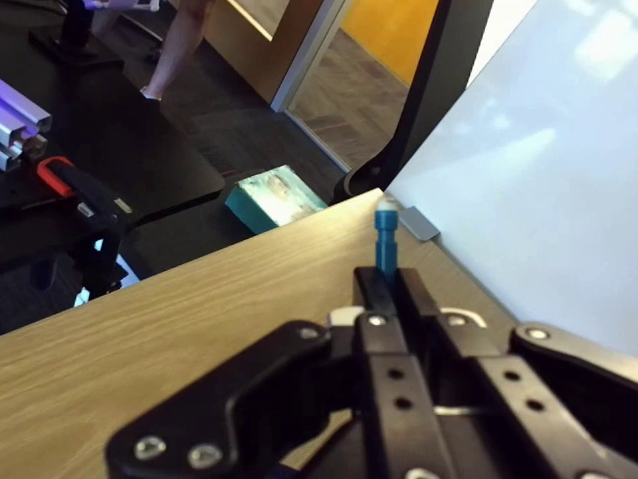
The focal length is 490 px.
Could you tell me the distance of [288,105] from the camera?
241.8 cm

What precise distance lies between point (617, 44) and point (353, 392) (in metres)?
0.60

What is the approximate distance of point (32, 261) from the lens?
1.251ft

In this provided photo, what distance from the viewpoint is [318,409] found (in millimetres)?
123

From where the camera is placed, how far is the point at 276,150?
7.041 feet

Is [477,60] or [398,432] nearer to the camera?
[398,432]

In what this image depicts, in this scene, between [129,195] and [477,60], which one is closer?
[129,195]

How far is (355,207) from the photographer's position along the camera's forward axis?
677 millimetres

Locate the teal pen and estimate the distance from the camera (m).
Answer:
[385,244], 0.167 m

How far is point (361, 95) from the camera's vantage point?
10.043ft

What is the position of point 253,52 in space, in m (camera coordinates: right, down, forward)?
(-0.319, -0.908, 2.367)

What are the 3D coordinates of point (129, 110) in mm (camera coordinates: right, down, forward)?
(-218, -149, 557)

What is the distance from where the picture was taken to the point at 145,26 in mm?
2240

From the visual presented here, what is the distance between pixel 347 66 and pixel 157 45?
4.712 feet

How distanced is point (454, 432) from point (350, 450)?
0.02 m

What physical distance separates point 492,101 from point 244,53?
198.7cm

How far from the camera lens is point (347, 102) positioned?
2.88 meters

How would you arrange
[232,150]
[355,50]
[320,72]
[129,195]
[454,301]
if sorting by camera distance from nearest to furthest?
[129,195] < [454,301] < [232,150] < [320,72] < [355,50]
